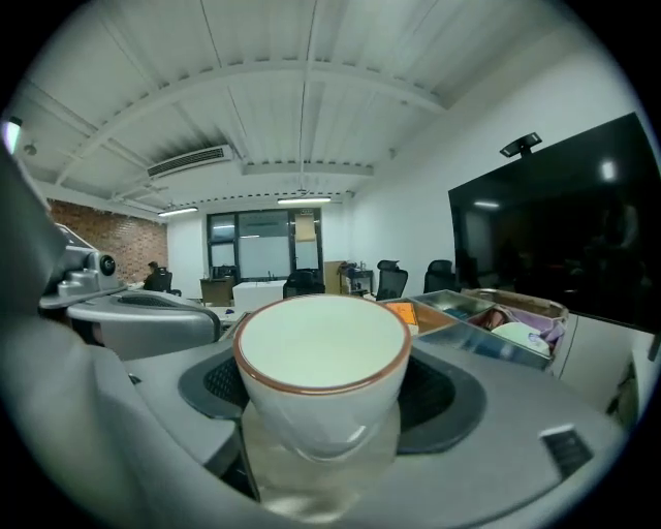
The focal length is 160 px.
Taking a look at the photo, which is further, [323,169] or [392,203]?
[323,169]

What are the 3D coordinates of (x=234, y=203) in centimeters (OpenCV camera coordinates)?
(-258.5, -169.3, 389.3)

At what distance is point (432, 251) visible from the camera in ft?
5.263

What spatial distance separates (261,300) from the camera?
11.188ft

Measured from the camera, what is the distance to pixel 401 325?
0.217ft

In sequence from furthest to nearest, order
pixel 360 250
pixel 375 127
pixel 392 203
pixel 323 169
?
pixel 360 250
pixel 323 169
pixel 392 203
pixel 375 127

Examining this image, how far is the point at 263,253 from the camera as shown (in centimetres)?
423.9

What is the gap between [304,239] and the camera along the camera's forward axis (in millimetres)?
4327

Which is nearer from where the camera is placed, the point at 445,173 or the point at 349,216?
the point at 445,173

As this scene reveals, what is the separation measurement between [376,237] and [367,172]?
1253 millimetres

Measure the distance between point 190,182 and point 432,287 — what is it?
4574mm

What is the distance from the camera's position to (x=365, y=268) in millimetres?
3414

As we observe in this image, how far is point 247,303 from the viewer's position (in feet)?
11.067

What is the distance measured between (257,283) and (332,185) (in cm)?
303.5

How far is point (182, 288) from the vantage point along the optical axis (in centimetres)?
361.6

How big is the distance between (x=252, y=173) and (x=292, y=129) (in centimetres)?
111.0

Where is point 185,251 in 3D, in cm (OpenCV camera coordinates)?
(-411.7, -32.8, 363.6)
